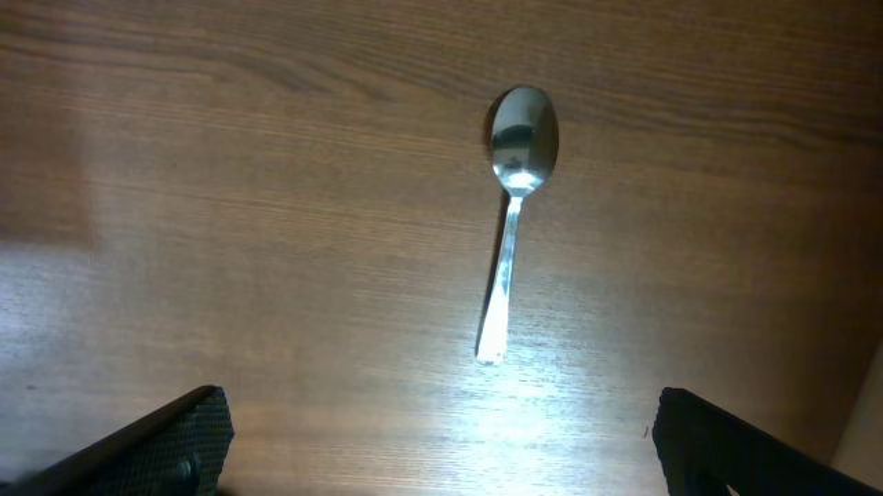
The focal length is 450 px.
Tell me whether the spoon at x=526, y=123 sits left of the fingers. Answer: no
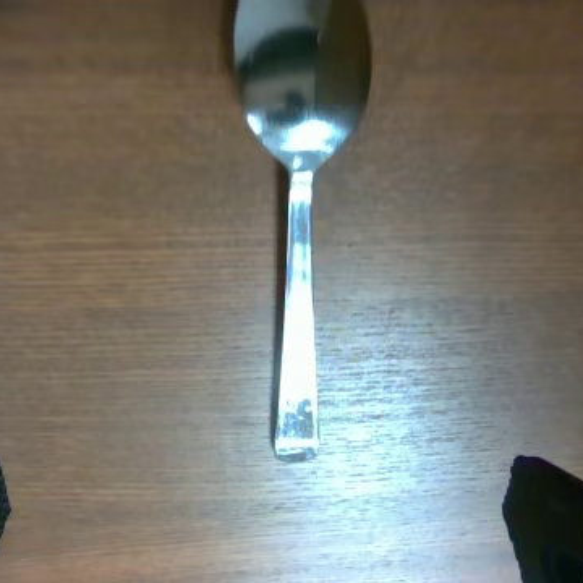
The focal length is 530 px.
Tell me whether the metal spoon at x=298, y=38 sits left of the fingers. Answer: no
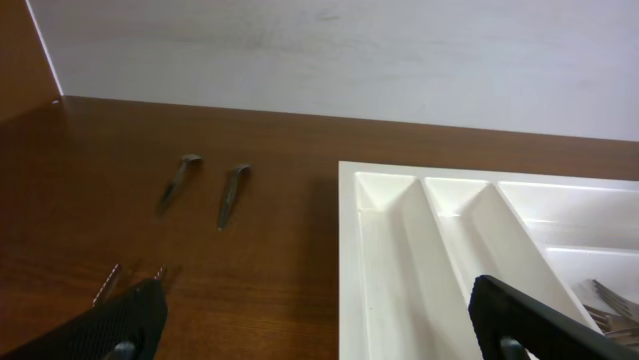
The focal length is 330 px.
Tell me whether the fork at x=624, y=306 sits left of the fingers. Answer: no
